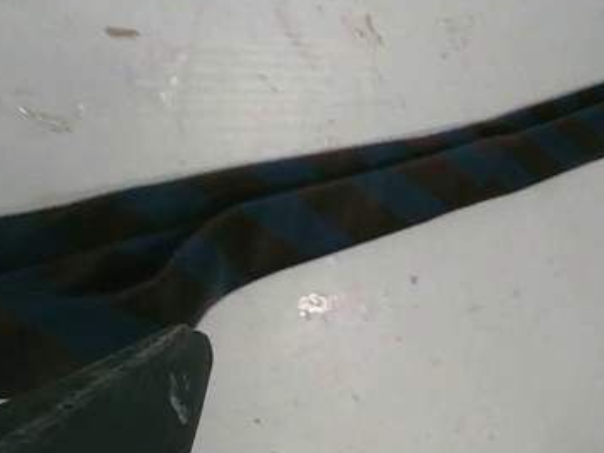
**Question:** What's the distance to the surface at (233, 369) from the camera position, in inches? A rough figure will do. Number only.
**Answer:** 12

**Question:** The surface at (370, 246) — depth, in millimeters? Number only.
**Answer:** 364

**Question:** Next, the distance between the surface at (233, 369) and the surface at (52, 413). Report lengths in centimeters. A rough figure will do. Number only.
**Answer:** 22

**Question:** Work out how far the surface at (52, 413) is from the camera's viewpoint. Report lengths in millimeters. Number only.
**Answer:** 102

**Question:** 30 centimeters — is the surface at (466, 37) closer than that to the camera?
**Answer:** No.

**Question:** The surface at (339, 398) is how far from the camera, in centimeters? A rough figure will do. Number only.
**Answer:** 35

